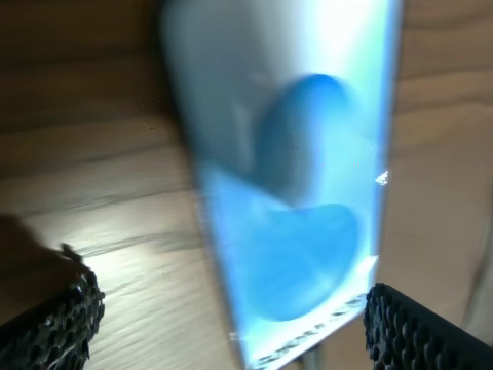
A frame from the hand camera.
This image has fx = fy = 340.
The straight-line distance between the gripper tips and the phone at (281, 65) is 0.068 m.
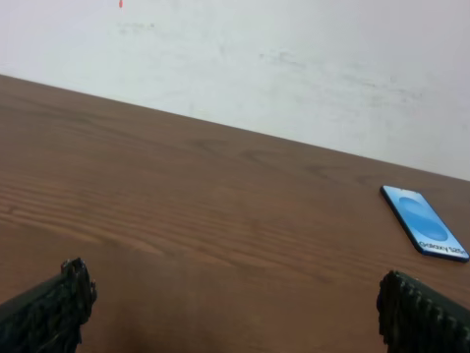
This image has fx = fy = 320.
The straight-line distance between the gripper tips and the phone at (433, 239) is 0.439 m.
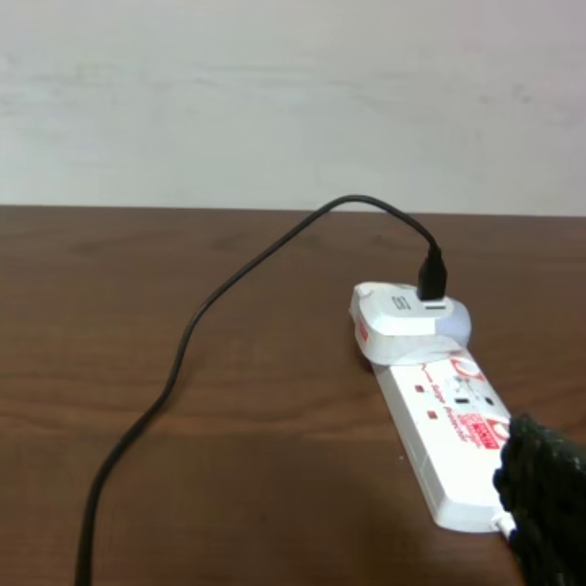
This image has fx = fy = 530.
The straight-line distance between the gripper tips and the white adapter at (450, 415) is 0.248 m.
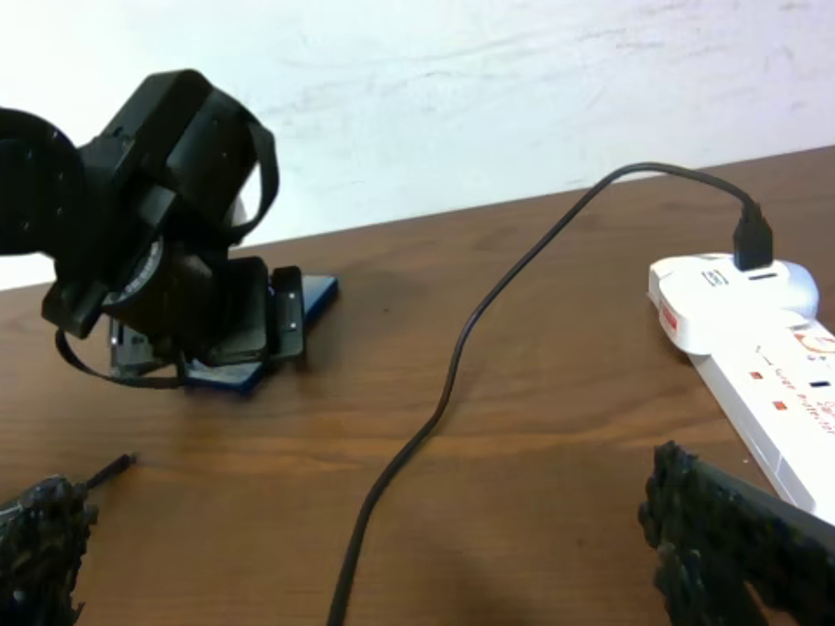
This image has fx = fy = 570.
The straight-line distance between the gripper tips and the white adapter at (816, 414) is 0.256 m.
